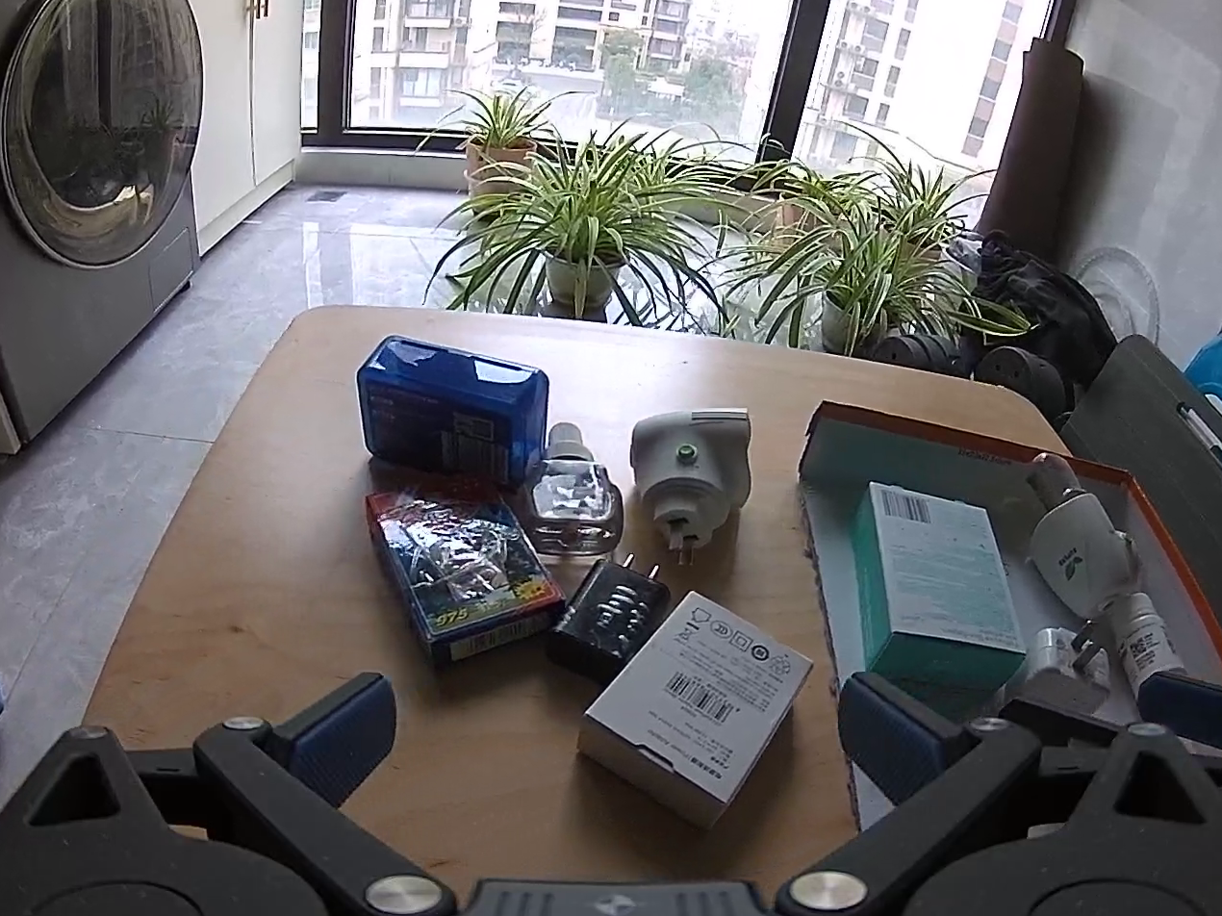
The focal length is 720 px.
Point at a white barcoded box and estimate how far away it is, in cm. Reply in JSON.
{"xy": [695, 707], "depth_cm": 24.0}
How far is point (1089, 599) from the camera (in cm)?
31.3
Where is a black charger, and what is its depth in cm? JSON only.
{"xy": [609, 619], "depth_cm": 27.0}
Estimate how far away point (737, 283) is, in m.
1.216
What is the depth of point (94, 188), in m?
0.751
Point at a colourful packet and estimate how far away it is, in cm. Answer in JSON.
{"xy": [458, 577], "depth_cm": 27.7}
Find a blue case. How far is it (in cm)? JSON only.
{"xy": [455, 408], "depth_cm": 31.3}
